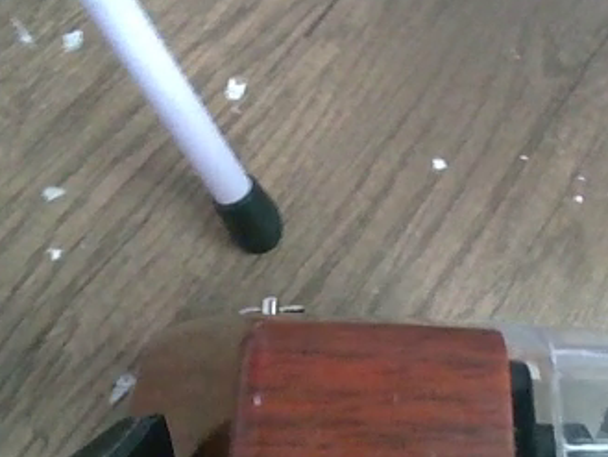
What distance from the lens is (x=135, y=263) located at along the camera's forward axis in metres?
0.27

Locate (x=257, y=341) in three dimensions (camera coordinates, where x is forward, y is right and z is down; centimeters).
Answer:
(8.4, -0.5, 1.3)

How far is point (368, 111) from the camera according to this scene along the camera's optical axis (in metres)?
0.29

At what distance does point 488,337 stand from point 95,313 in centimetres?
20.3

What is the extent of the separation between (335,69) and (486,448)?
0.23 meters

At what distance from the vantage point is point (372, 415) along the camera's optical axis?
0.258 feet

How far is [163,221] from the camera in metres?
0.27

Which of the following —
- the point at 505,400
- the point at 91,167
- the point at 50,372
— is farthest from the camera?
the point at 91,167

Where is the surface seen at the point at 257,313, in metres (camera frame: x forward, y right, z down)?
(0.264, -0.016, 0.030)

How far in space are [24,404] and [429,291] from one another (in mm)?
144

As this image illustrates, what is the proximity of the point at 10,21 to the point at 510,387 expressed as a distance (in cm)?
27.4

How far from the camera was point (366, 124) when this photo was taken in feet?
0.94

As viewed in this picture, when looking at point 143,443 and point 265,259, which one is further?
point 265,259

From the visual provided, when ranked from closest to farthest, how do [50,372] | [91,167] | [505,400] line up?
[505,400], [50,372], [91,167]

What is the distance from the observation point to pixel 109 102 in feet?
0.94

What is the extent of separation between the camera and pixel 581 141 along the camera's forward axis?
287 millimetres

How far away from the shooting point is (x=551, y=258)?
0.27m

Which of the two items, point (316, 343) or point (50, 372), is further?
point (50, 372)

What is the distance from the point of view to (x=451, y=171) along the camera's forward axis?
28.1 centimetres

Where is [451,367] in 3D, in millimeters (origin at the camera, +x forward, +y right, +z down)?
(80, 17, 15)

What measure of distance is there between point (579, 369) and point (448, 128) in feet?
0.70

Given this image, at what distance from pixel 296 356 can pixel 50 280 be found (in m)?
0.20

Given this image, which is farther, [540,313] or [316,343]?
[540,313]
